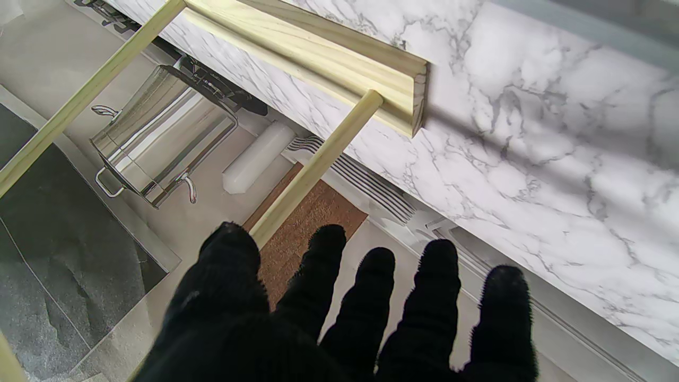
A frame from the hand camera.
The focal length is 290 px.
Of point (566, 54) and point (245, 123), point (245, 123) is higher.
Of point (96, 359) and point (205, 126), point (96, 359) is higher.
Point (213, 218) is 22.3 cm above the work surface.
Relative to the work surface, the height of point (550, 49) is 0.0 cm.
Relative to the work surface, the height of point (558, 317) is 1.7 cm.
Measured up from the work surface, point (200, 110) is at 7.6 cm.
